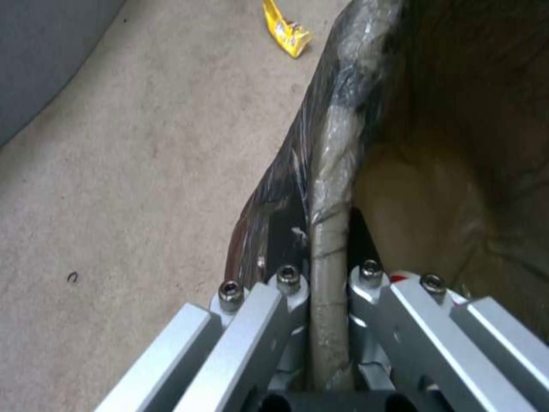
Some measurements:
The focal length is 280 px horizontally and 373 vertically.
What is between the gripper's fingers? The rim of a bin covered with a plastic liner is between the fingers.
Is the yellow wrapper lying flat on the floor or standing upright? lying flat
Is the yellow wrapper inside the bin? No, it is on the floor outside the bin.
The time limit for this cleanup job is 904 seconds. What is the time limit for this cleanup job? 904 seconds
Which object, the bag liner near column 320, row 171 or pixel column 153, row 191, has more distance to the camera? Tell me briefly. I think pixel column 153, row 191.
